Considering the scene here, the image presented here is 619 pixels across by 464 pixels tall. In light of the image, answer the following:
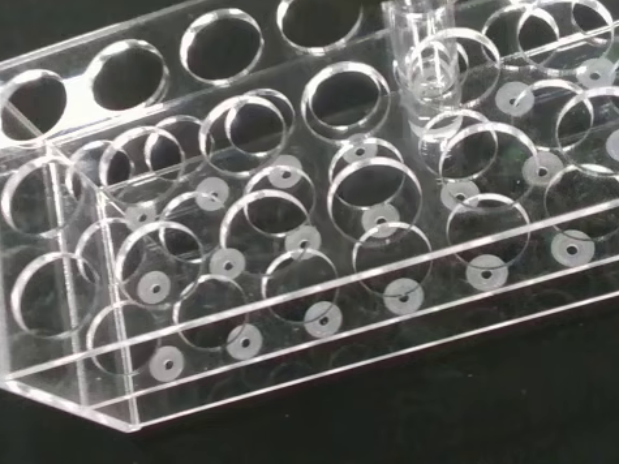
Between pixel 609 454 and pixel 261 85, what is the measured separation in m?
0.13

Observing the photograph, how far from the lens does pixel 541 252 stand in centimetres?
22.8

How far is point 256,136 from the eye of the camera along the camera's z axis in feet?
0.85

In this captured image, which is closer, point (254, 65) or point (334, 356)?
point (254, 65)

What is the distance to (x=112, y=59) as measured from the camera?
19.7cm

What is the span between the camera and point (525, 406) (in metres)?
0.21

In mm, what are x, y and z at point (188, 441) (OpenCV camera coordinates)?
(-35, 60, 227)

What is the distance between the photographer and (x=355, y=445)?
21.8cm

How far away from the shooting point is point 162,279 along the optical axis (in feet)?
0.78

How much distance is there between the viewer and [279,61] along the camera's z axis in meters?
0.19

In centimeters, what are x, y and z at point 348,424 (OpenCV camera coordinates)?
(1.1, 5.4, 22.1)

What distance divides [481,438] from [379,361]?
0.03 metres

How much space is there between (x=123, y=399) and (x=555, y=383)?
119 millimetres

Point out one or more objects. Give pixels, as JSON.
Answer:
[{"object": "test tube", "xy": [425, 48]}, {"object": "clear rack", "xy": [304, 276]}]

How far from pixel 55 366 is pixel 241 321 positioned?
0.220 ft

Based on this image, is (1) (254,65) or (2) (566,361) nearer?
(1) (254,65)

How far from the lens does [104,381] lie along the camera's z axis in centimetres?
21.4

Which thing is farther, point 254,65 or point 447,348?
point 447,348
